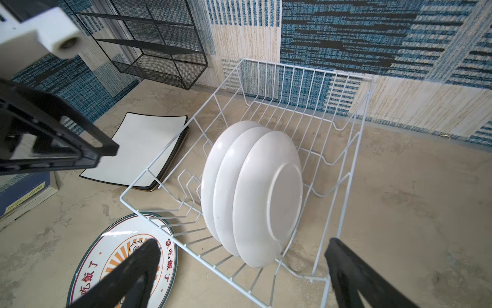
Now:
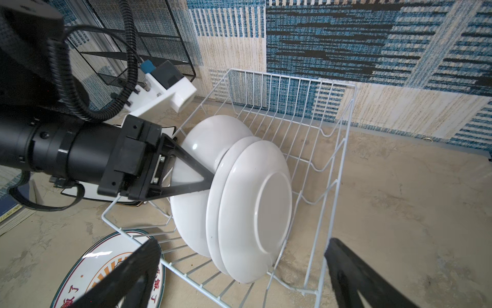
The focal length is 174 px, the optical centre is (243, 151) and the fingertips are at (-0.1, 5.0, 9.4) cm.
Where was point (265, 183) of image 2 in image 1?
[278, 173]
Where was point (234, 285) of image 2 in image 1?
[243, 269]
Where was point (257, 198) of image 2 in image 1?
[270, 187]
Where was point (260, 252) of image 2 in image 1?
[271, 239]
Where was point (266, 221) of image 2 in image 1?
[278, 210]
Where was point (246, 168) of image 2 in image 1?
[260, 157]
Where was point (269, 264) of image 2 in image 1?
[278, 252]
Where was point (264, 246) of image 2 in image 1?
[275, 233]
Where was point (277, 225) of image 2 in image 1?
[288, 214]
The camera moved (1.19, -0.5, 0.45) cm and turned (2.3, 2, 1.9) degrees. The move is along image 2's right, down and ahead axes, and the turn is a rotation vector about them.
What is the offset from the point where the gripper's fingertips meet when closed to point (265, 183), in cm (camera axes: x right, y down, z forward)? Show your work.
In image 1: (278, 173)
Lens distortion: small
Corrected for the turn = (278, 173) rotated by (-2.3, -2, -1.9) degrees = (273, 179)
Disparity in x = 273 - 265 = 8 px, too small to triangulate
Estimated depth: about 23.3 cm
Right of the camera: about 3.0 cm
Down from the camera: about 4.0 cm
Offset = (right, down, depth) - fingertips = (3.0, 4.0, 23.3) - (-0.1, 5.0, 9.4) = (3.1, -1.0, 13.9) cm
Would the fingertips close on that exact spot? no
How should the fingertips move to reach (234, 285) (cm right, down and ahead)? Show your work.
In image 1: (243, 269)
Lens distortion: small
Corrected for the turn = (243, 269) rotated by (-2.3, -2, -1.9) degrees = (241, 280)
Disparity in x = 241 - 234 = 7 px, too small to triangulate
Estimated depth: about 30.0 cm
Right of the camera: about -1.6 cm
Down from the camera: about 21.7 cm
Offset = (right, down, depth) - fingertips = (-1.6, 21.7, 30.0) - (-0.1, 5.0, 9.4) = (-1.5, 16.7, 20.6) cm
Would the fingertips close on that exact spot? no
